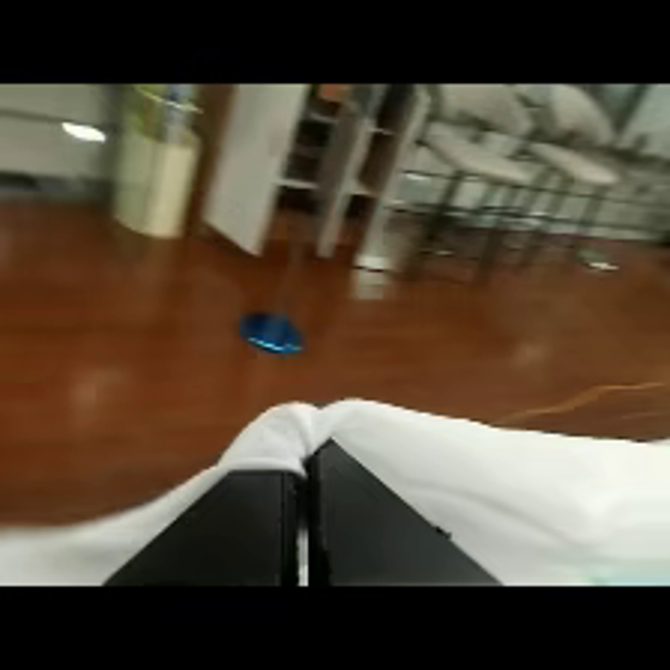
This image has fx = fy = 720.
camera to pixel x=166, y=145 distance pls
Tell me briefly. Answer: Around 2.25 m.
